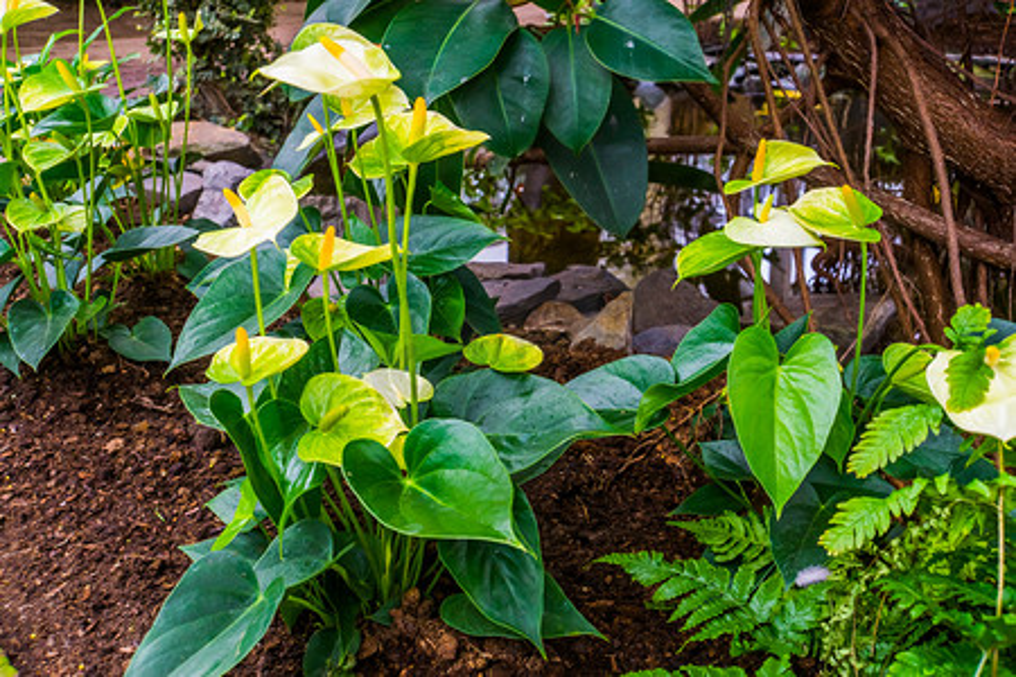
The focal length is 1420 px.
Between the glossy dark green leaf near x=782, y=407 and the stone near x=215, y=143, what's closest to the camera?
The glossy dark green leaf
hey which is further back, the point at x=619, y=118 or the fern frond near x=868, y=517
The point at x=619, y=118
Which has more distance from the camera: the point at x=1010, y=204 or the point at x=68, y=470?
The point at x=1010, y=204
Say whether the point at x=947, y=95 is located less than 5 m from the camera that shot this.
Yes
